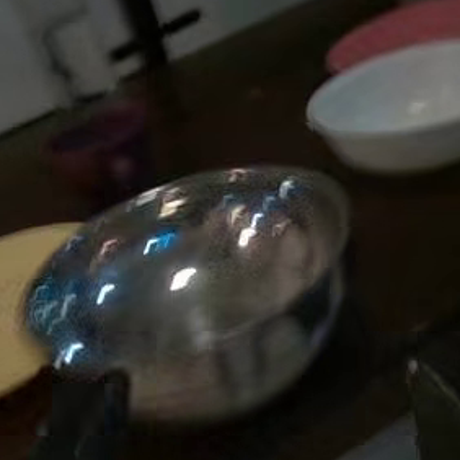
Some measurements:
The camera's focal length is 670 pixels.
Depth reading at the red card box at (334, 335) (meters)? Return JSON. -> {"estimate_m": null}
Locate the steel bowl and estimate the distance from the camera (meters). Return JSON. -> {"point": [201, 281], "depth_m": 0.391}
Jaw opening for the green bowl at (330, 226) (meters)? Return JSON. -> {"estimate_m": null}
